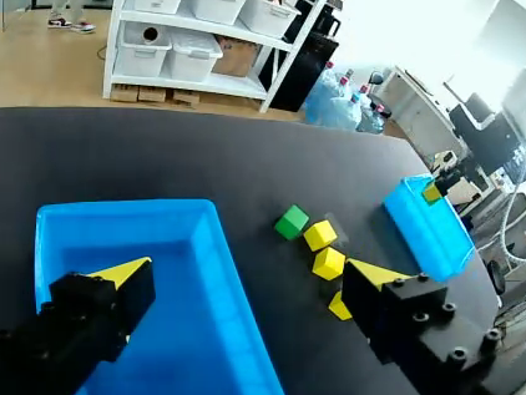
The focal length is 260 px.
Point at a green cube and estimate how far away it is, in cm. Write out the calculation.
Position in the image: (292, 223)
Endpoints: (281, 234), (303, 211)
Apparent size = √((303 − 281)² + (234 − 211)²) = 32 px
Actual size ≈ 4.3 cm
Distance = focal length × actual size / apparent size = 260 × 4.3 / 32 = 34.9 cm
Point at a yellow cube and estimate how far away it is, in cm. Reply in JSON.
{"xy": [328, 267], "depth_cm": 30.8}
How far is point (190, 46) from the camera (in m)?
1.361
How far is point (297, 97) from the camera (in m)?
1.923
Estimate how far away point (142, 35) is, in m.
1.180
